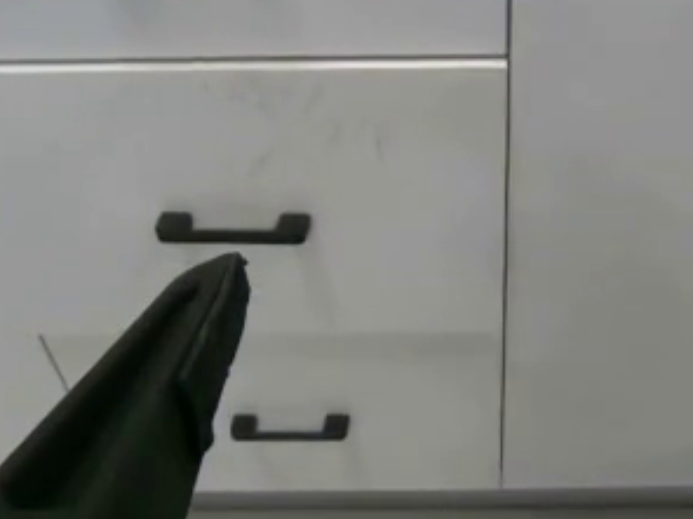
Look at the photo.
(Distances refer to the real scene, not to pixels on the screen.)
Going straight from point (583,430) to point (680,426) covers 85 millimeters.
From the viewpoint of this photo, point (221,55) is 487 millimeters away.
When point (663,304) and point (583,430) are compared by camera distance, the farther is point (583,430).
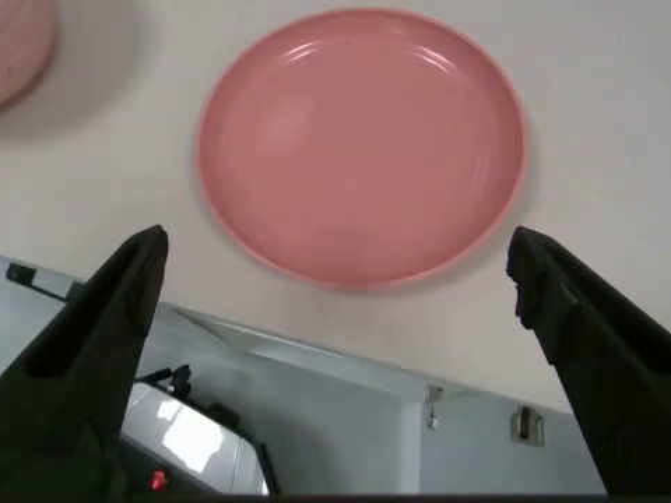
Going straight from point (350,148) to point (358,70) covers 47 millimeters.
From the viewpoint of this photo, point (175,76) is 282 millimeters away.
